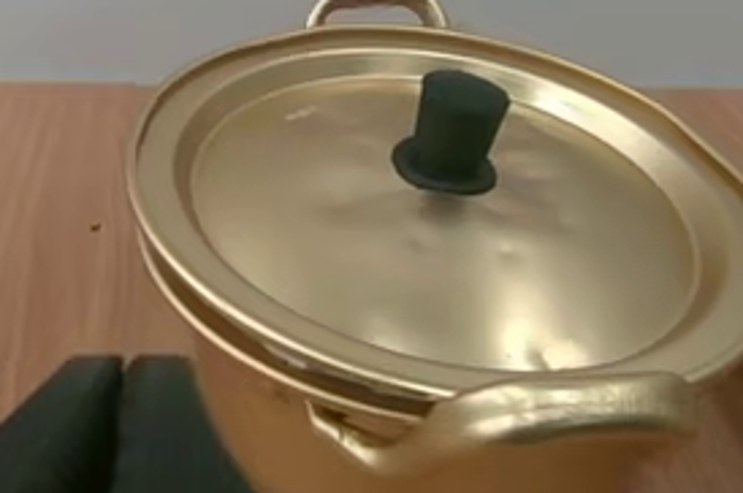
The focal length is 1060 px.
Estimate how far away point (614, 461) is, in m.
0.229
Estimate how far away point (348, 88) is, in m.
0.327
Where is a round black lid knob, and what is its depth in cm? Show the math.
Location: (443, 158)
Endpoints: (440, 190), (462, 72)
Apparent size = √((462 - 440)² + (190 - 72)²) = 120 px
Real size ≈ 3.1 cm
Depth = focal length · real size / apparent size = 1060 · 3.1 / 120 = 27.4 cm
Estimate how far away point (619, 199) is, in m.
0.282
